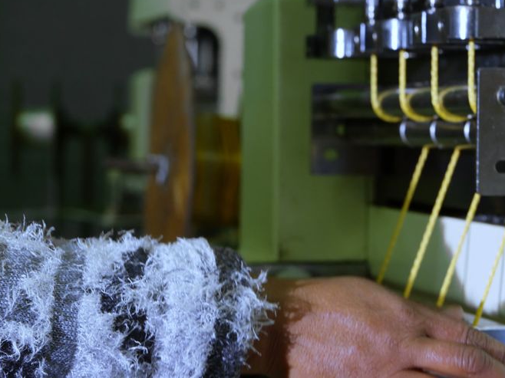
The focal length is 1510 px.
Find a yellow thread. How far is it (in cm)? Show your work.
Location: (433, 219)
Edges: (404, 297), (460, 146)
Apparent span = sqrt((460 - 404)^2 + (297 - 146)^2) = 161 px
Real span: about 10.2 cm
Depth = focal length * real span / apparent span = 1510 * 10.2 / 161 = 95.7 cm
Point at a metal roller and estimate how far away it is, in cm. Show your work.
Location: (410, 134)
Edges: (341, 130), (473, 134)
Apparent span = sqrt((473 - 341)^2 + (134 - 130)^2) = 132 px
Real span: about 8.6 cm
Depth = focal length * real span / apparent span = 1510 * 8.6 / 132 = 98.4 cm
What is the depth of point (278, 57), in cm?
116.1
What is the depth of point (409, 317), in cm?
84.7
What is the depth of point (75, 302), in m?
0.816
